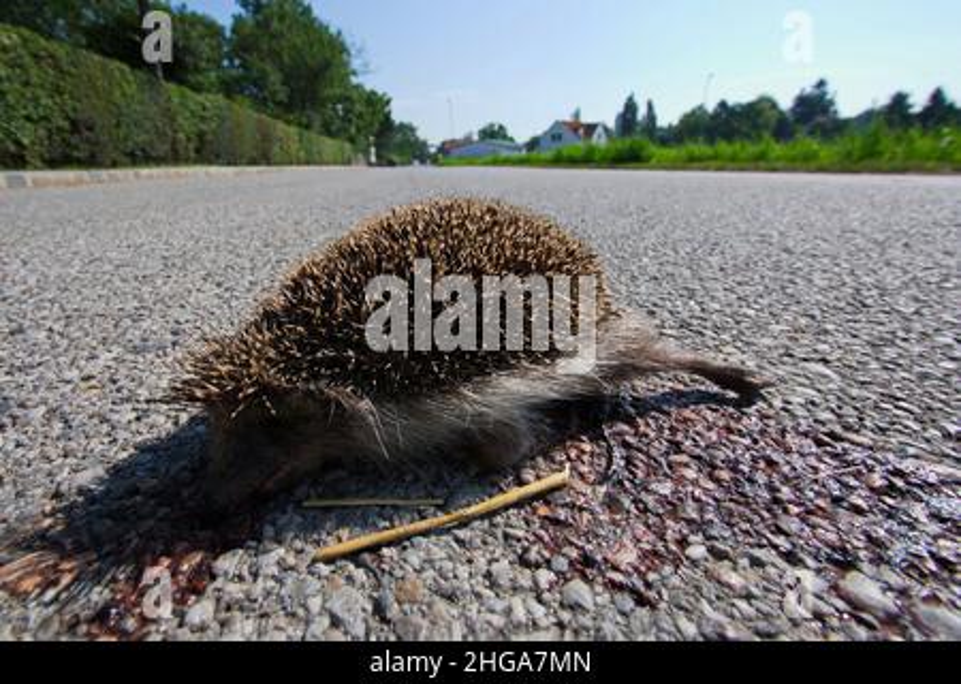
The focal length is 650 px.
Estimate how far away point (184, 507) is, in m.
0.23
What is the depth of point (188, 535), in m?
0.22
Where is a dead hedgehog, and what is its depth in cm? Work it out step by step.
Pixel: (417, 387)
Edges: (174, 396), (746, 370)
Apparent span = √((746 − 174)² + (396 − 370)²) = 573 px
True span ≈ 21.9 cm
Distance = focal length × true span / apparent span = 650 × 21.9 / 573 = 24.8 cm
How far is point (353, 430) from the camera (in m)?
0.24
